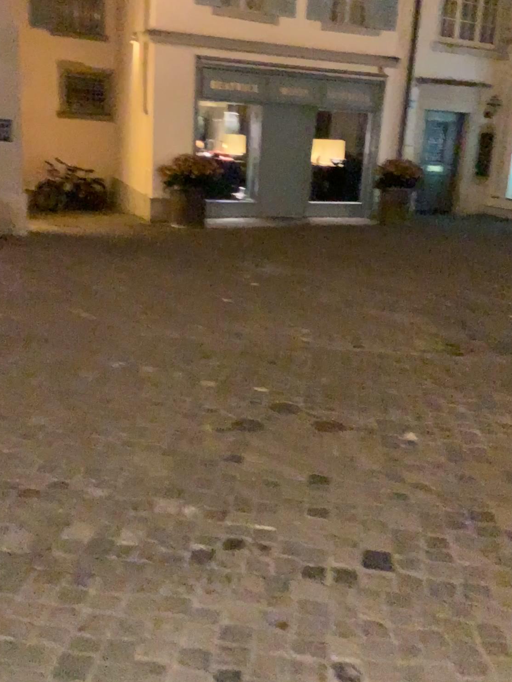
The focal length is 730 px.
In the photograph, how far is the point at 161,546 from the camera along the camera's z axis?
2.60 metres

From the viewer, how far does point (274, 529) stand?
275 cm

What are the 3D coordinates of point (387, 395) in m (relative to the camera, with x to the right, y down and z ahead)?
(0.76, 0.32, 4.22)

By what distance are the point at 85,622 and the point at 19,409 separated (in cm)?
176

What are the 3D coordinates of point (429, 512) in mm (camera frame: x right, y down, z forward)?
(695, 688, 2935)

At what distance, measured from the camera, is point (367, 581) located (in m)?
2.47

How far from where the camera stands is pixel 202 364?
4.61 metres

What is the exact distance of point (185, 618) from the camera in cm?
222

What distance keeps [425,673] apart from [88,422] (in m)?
2.11

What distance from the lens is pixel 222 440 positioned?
11.5ft

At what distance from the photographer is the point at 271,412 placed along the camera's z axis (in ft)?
12.7

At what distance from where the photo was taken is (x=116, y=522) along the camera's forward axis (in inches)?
108

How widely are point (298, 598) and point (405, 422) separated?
1.65 meters

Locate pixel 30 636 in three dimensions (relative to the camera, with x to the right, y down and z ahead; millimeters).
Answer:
(-648, 849, 2093)

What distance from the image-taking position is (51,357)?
4544 millimetres
